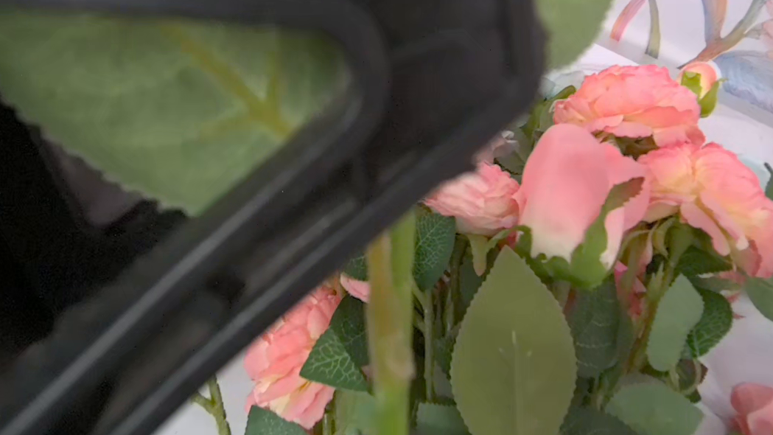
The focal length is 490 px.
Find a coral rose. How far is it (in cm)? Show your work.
Pixel: (704, 186)
Opposite edges: (701, 230), (740, 160)
Size in pixels = sqrt((740 - 701)^2 + (230 - 160)^2) = 80 px
Physical size: about 3.7 cm
Distance from the camera = focal length * physical size / size in pixels = 490 * 3.7 / 80 = 22.7 cm
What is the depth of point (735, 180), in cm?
22.7
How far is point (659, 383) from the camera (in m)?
0.218
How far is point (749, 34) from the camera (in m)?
0.409
